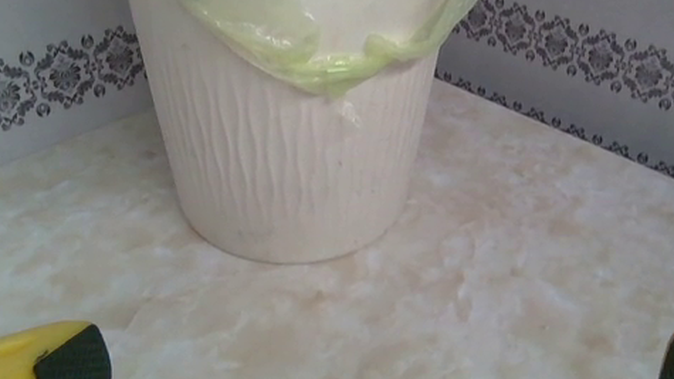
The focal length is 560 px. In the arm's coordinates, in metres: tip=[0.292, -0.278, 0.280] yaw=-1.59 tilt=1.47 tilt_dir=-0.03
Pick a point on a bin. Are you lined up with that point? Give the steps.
Bin: at (290, 161)
Going straight down, the gripper lands: below the image
Error right in the image ~ -0.053 m
Error up in the image ~ 0.267 m
Image right, in the arm's axes = (cos(yaw), sin(yaw)) = (cos(-1.59), sin(-1.59)) = (-0.019, -1.000)
Image up, in the arm's axes = (-sin(yaw), cos(yaw)) = (1.000, -0.019)
Move = error right * image right + error up * image up = -0.053 * (-0.019, -1.000) + 0.267 * (1.000, -0.019) = (0.268, 0.048) m
New position = tip + move = (0.292, -0.278) + (0.268, 0.048) = (0.560, -0.230) m
Length of the move = sqrt(0.268**2 + 0.048**2) = 0.272 m
Lined up (within 0.02 m)? 0.272 >= 0.02, so no
